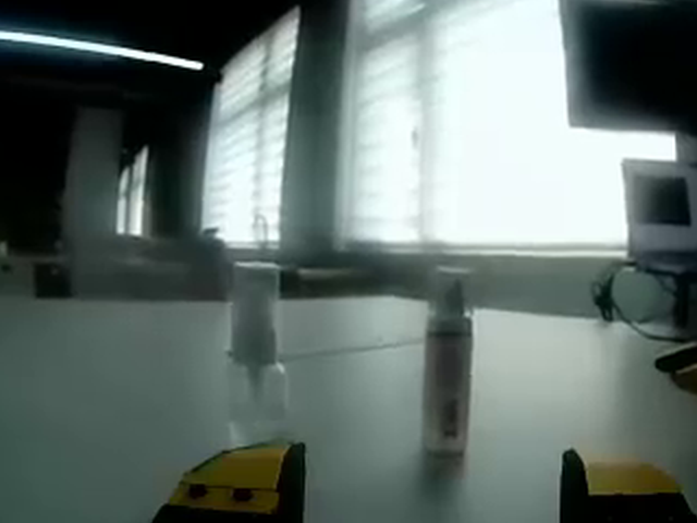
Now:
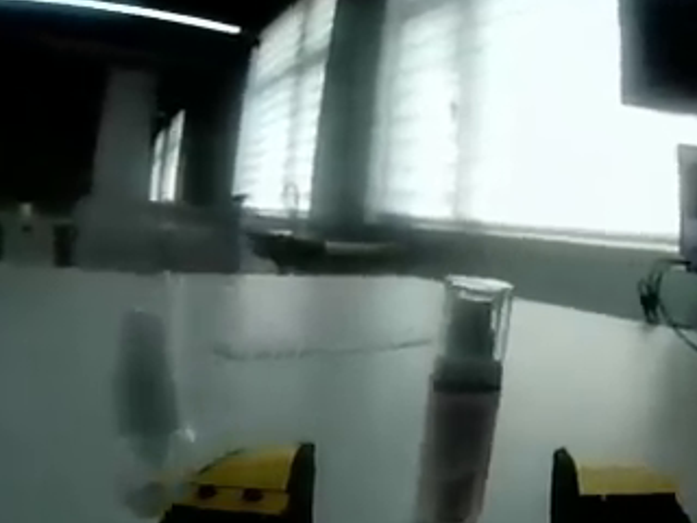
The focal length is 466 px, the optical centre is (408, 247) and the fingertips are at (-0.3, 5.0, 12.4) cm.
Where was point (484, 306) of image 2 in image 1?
[461, 277]
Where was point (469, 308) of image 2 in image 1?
[449, 280]
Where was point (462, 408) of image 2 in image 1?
[449, 353]
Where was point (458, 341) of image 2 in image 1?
[445, 300]
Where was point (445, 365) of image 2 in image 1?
[436, 324]
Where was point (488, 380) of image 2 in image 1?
[466, 330]
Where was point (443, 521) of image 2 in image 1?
[439, 441]
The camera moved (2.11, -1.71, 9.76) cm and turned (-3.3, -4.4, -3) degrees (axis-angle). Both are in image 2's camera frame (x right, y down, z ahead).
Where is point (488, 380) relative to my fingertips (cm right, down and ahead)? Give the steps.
In image 1: (466, 330)
Lens distortion: small
With the camera's turn undone = (466, 330) rotated by (3.3, 4.4, 3) degrees = (498, 307)
Parallax in y = 307 − 380 = -73 px
Pixels from centre = 307 − 247 = 60 px
Depth = (focal length × move down − pixels from centre × move ahead) ÷ parallax = (466 × (-1.71) − 60 × 9.76) ÷ (-73) = (-796.86 − 585.6) ÷ (-73) = -1382.46 ÷ (-73) = 18.9 cm
Right of the camera ≈ 3.4 cm
Down from the camera ≈ 5.6 cm
Offset = (right, down, depth) − fingertips = (3.4, 5.6, 18.9) − (-0.3, 5.0, 12.4) = (3.7, 0.6, 6.5) cm
Between the fingers? no
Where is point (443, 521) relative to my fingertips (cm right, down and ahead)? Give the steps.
In image 1: (439, 441)
Lens distortion: too large to triangulate
Depth by eye ≈ 18.3 cm
Right of the camera ≈ 1.6 cm
Down from the camera ≈ 12.4 cm
Offset = (right, down, depth) − fingertips = (1.6, 12.4, 18.3) − (-0.3, 5.0, 12.4) = (1.9, 7.4, 5.9) cm
Between the fingers? no
